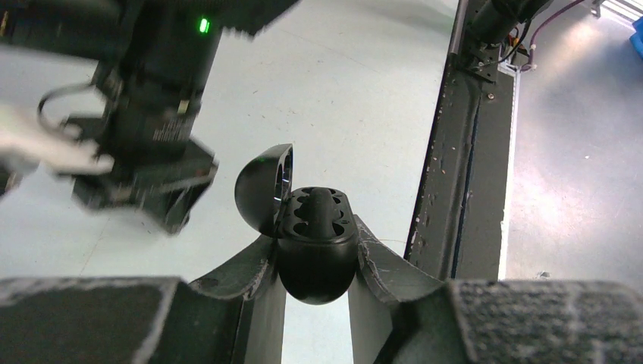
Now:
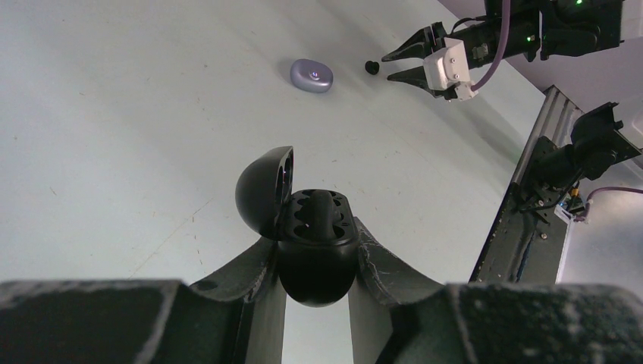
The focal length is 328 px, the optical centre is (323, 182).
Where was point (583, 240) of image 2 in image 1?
[533, 87]
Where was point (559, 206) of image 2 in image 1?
[503, 62]
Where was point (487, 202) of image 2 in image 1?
[427, 82]
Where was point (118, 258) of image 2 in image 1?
[66, 256]
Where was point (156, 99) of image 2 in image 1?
[43, 92]
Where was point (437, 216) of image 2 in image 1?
[378, 112]
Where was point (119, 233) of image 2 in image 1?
[58, 234]
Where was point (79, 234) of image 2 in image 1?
[16, 248]
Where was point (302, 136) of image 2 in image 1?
[214, 79]
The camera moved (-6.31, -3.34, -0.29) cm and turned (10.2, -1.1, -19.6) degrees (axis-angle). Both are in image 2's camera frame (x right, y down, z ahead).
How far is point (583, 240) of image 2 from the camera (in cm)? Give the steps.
Match in image 1: (533, 87)
Lens distortion: small
Without the rotation = (533, 87) rotated by (-10.2, 1.1, 19.6) degrees = (548, 222)
Parallax in x = 548 - 583 = -35 px
Pixels from centre = 548 - 323 = 225 px
Depth = (focal length × move right - pixels from centre × move ahead) / parallax = (328 × (-6.31) - 225 × (-0.29)) / (-35) = (-2069.68 - (-65.25)) / (-35) = -2004.43 / (-35) = 57.3 cm
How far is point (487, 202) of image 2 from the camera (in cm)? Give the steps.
Match in image 1: (427, 82)
Lens distortion: small
Without the rotation = (427, 82) rotated by (-10.2, 1.1, 19.6) degrees = (448, 182)
Parallax in x = 448 - 487 = -39 px
Pixels from centre = 448 - 323 = 125 px
Depth = (focal length × move right - pixels from centre × move ahead) / parallax = (328 × (-6.31) - 125 × (-0.29)) / (-39) = (-2069.68 - (-36.25)) / (-39) = -2033.43 / (-39) = 52.1 cm
